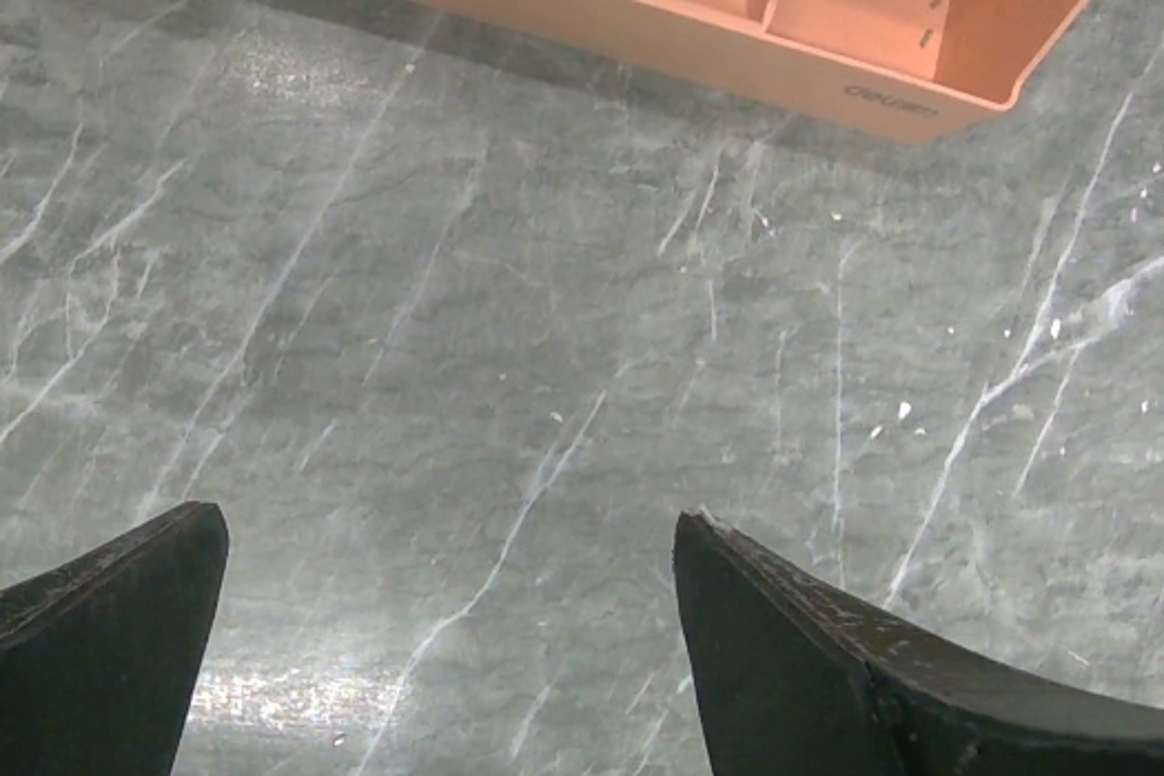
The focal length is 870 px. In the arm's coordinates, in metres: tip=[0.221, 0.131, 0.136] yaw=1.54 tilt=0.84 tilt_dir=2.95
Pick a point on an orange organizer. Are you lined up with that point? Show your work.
Orange organizer: pixel (890, 12)
Where the gripper would land, going straight down: (421, 469)
Error right in the image ≈ 0.160 m
Error up in the image ≈ 0.152 m
Image right, in the arm's axes = (cos(yaw), sin(yaw)) = (cos(1.54), sin(1.54)) = (0.031, 1.000)
Image up, in the arm's axes = (-sin(yaw), cos(yaw)) = (-1.000, 0.031)
Move = error right × image right + error up × image up = 0.160 × (0.031, 1.000) + 0.152 × (-1.000, 0.031) = (-0.147, 0.165) m
New position = tip + move = (0.221, 0.131) + (-0.147, 0.165) = (0.074, 0.296) m
Length of the move = √((-0.147)² + 0.165²) = 0.221 m
Lined up (within 0.02 m)? 0.221 ≥ 0.02, so no
